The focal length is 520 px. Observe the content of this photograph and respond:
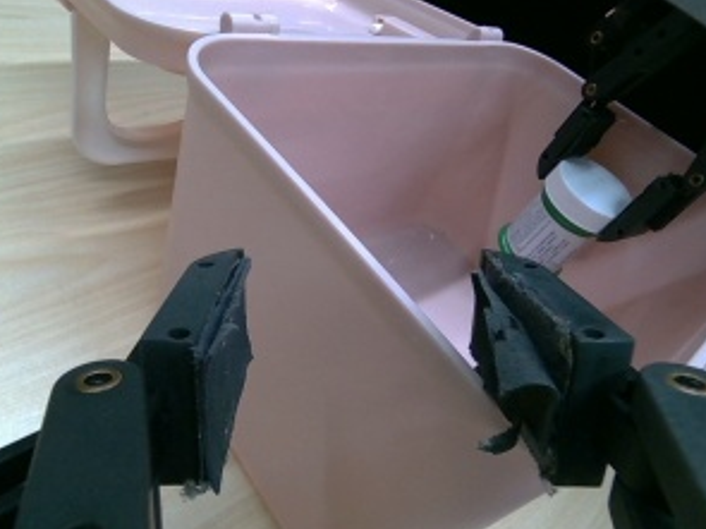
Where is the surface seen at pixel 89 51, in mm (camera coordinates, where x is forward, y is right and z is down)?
(221, -116, -94)

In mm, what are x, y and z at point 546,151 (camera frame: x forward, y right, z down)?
(269, 97, -57)

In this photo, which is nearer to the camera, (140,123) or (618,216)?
(618,216)

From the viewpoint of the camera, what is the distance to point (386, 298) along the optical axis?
0.344ft

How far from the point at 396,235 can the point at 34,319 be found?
0.214 metres

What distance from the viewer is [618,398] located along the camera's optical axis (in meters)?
0.073

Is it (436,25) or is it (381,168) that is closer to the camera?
(381,168)

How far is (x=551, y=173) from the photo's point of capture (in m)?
0.260

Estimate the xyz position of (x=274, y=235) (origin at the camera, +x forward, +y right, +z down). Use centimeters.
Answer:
(13.6, -2.1, -0.8)

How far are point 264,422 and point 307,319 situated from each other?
5.3cm

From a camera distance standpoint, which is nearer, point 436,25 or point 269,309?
point 269,309

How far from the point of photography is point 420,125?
278 millimetres

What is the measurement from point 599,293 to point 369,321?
210mm

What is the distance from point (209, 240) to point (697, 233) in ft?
0.739

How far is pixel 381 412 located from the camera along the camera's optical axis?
0.408ft

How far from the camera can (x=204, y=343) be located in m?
0.072

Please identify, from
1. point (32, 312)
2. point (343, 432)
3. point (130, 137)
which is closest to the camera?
point (343, 432)

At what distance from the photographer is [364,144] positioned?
260 millimetres

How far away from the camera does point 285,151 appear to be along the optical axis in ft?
0.737

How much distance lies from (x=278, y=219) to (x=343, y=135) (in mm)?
123

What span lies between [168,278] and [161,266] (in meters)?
0.058

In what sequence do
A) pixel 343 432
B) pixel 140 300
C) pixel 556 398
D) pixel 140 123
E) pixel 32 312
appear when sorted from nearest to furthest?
1. pixel 556 398
2. pixel 343 432
3. pixel 32 312
4. pixel 140 300
5. pixel 140 123

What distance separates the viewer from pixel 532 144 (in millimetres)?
301
